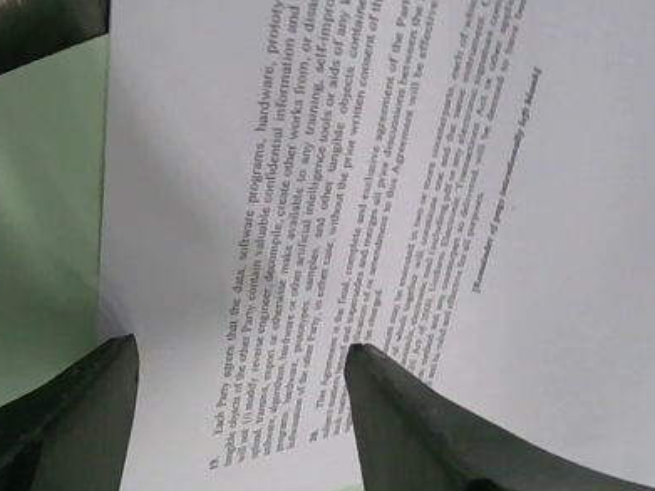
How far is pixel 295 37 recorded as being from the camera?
14.1 cm

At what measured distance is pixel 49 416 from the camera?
0.09 m

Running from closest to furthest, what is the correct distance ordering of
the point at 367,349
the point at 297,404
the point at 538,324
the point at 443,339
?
the point at 367,349 → the point at 297,404 → the point at 443,339 → the point at 538,324

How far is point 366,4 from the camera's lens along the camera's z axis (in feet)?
0.49

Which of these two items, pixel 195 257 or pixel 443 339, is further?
pixel 443 339

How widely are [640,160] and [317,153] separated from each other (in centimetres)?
13.5

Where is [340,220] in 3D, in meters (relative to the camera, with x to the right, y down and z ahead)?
(0.003, -0.006, 0.168)

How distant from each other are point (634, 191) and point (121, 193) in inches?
7.33

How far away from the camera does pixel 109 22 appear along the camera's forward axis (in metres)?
0.12

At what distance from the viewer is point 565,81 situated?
0.20 metres

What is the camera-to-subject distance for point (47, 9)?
10.9cm

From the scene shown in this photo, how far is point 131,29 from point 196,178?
34 millimetres

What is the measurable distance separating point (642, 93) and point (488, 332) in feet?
0.29

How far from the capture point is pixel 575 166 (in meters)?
0.22

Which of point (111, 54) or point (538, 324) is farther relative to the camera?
point (538, 324)

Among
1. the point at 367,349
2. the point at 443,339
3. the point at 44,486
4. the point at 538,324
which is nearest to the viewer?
the point at 44,486

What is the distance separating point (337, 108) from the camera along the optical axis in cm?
15.4

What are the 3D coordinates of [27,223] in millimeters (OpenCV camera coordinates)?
(-58, -4, 121)

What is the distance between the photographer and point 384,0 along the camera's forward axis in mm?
151

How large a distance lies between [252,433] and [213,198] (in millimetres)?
73

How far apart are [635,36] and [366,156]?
100mm

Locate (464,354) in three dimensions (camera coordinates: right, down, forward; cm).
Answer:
(4.5, 3.6, 22.1)

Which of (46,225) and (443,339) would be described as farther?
(443,339)
